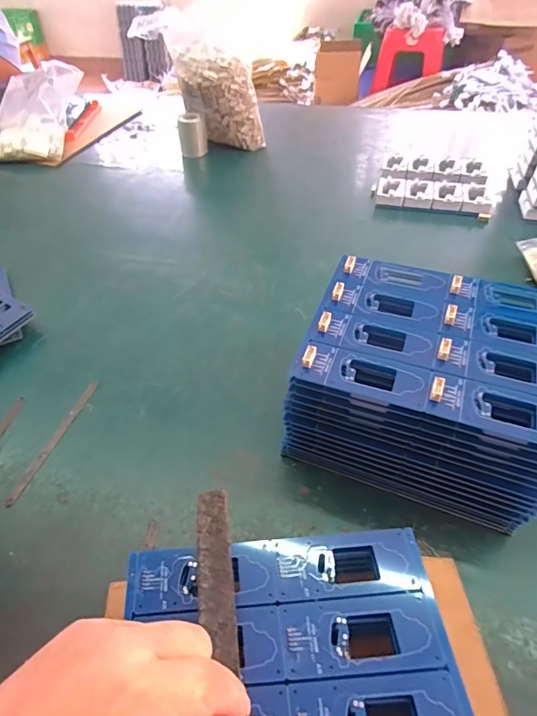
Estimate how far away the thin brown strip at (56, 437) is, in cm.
45.4
